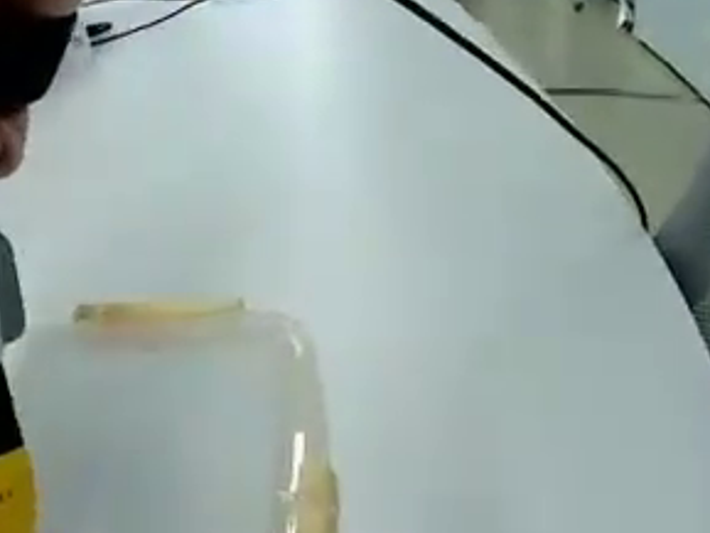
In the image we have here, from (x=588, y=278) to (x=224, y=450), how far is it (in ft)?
0.666

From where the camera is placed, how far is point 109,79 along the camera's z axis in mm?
493

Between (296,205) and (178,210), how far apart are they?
0.076 m

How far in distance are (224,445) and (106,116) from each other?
1.160ft

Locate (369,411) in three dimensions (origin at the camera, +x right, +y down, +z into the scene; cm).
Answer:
(0.8, 6.0, 21.5)

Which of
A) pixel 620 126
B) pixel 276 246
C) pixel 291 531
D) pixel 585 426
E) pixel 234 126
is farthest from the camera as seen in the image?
pixel 620 126

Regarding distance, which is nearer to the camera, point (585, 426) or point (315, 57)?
point (585, 426)

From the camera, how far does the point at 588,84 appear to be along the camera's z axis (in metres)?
2.260

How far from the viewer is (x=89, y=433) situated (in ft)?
0.680

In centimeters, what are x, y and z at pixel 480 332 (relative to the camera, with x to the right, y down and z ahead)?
(6.0, 3.0, 24.1)

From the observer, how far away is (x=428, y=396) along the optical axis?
0.219 m

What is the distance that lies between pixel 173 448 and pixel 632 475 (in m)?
0.201

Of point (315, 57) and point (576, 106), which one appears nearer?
point (315, 57)

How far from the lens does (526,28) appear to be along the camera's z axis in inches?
108.56

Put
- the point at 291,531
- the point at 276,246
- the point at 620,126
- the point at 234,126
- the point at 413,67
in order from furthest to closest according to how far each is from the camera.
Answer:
the point at 620,126
the point at 413,67
the point at 234,126
the point at 276,246
the point at 291,531

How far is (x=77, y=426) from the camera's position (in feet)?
0.688

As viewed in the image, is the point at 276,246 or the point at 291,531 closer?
the point at 291,531

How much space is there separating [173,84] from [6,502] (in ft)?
1.457

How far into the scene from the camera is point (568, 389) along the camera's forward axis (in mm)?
217

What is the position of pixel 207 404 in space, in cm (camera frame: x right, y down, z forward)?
(-6.4, 6.1, 21.9)

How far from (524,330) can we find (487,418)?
51 millimetres

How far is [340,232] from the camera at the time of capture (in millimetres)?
293

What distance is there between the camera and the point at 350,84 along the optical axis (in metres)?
0.419
